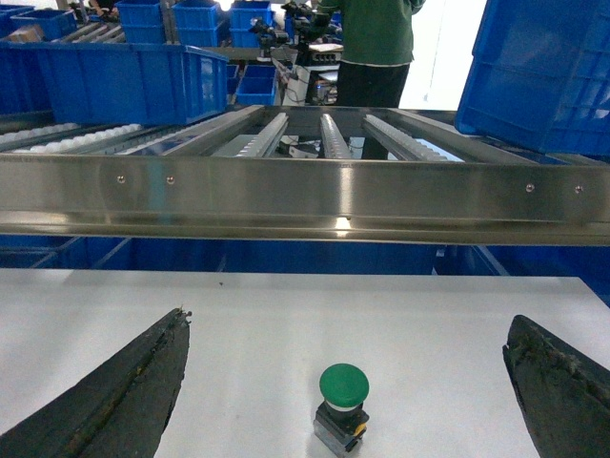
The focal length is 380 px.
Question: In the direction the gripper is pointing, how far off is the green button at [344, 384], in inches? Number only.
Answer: 4.8

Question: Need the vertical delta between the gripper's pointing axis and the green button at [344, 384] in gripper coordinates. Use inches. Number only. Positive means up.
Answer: -7.0

